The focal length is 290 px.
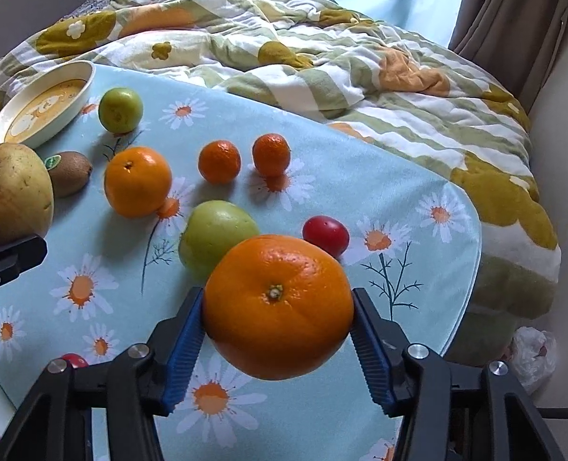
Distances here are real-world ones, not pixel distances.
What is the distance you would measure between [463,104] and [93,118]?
830 mm

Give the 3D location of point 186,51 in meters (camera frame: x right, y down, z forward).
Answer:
(-0.266, -0.488, 0.656)

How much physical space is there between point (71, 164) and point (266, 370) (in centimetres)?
25.4

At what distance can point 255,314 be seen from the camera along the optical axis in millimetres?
91

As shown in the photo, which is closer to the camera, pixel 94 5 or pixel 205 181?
pixel 205 181

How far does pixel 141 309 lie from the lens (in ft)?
0.62

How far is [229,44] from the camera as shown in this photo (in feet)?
2.16

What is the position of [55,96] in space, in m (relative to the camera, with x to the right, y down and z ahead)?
(-0.355, -0.207, 0.313)

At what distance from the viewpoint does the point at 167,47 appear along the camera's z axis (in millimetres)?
656

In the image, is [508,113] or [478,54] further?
[478,54]

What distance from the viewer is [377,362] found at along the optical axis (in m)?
0.08

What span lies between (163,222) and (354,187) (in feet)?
0.55

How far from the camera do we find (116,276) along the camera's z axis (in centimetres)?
19.9

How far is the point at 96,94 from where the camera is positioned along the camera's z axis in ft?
1.05

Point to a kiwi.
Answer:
[70,173]

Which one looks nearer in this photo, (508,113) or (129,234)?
(129,234)

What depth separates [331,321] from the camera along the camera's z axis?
94mm

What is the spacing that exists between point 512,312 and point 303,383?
1.273ft
